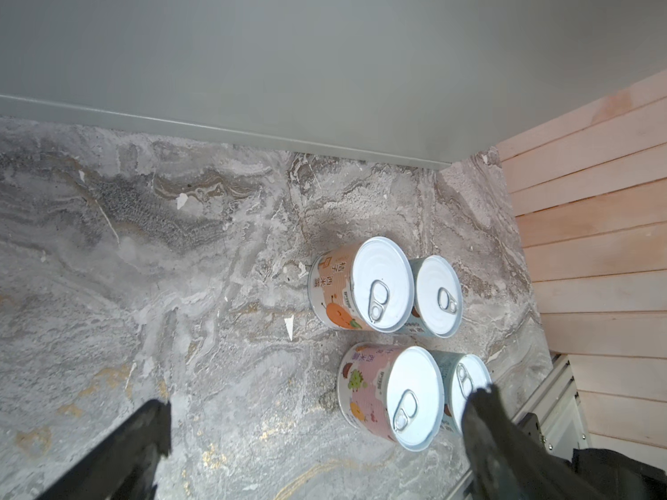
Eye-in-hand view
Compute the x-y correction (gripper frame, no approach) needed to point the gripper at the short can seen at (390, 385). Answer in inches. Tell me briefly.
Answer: Move the gripper 2.5 inches right and 4.6 inches down.
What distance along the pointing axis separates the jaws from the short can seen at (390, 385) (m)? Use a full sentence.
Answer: Counting only the direction the gripper points, the short can seen at (390, 385) is ahead of the jaw tips by 0.103 metres.
